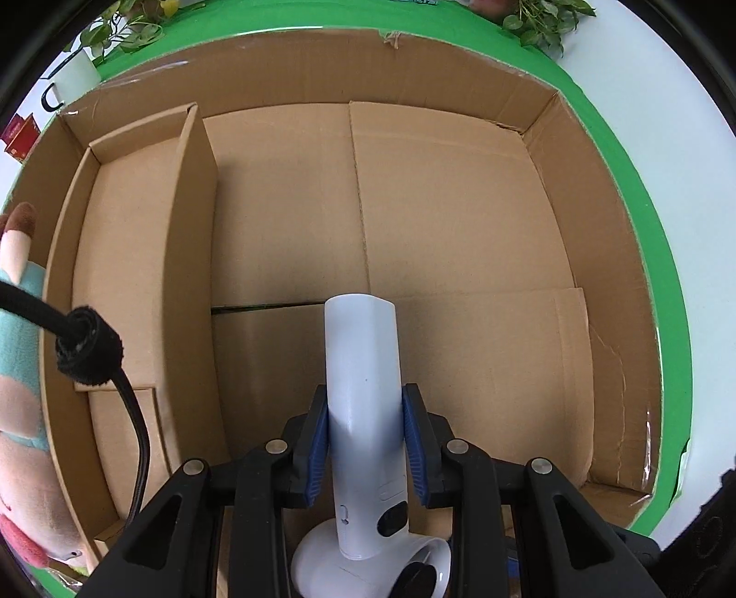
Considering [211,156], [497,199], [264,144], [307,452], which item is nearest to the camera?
[307,452]

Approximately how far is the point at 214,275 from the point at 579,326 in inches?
9.95

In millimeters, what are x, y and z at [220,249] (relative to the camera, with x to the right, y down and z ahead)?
(-84, -39, 140)

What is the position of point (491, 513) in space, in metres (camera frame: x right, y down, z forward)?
(0.029, 0.046, 0.050)

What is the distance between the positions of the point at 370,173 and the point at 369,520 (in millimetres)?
187

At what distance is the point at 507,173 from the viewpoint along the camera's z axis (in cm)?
18.7

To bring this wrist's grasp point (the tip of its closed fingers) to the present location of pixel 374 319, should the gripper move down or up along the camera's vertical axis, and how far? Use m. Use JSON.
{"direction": "up", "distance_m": 0.035}

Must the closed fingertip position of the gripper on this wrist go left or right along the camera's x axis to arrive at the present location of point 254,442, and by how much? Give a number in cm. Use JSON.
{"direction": "left", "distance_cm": 5.8}

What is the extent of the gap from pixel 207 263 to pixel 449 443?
142mm

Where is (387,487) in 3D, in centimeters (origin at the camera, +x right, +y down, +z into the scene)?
(0.7, 6.5, 9.4)

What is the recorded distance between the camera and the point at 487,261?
0.168 meters

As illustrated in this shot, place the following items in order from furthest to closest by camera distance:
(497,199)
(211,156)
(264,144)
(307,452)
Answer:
1. (497,199)
2. (264,144)
3. (211,156)
4. (307,452)

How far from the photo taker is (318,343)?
0.463 ft

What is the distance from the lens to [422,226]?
16.3 cm

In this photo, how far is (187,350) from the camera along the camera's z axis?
0.330 feet

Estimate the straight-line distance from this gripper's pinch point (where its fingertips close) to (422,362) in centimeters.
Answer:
3.6

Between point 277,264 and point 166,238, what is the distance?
65 millimetres

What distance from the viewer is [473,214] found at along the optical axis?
0.172m

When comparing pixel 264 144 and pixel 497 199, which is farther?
pixel 497 199

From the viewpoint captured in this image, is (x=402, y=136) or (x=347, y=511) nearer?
(x=347, y=511)

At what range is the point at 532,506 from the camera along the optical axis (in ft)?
0.174

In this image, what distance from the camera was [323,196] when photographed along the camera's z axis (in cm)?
15.7

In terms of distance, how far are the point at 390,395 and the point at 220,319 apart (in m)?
0.095

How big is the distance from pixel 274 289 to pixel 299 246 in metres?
0.028

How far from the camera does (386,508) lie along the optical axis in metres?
0.092

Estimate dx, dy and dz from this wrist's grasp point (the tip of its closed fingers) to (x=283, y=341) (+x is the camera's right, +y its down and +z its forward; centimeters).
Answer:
(-4.3, -2.3, 0.8)
